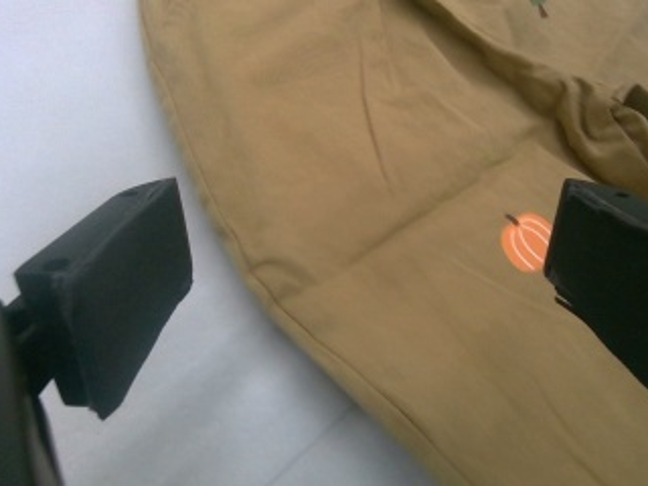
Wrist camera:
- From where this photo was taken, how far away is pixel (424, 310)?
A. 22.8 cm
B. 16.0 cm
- B
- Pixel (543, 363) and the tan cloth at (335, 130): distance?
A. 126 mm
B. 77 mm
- A
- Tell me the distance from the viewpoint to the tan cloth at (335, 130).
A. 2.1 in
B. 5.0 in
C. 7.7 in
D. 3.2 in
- C
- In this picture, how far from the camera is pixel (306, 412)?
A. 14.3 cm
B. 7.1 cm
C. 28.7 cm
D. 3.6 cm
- A
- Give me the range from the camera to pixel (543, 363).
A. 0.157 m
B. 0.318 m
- A
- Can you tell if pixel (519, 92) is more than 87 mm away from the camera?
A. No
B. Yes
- B
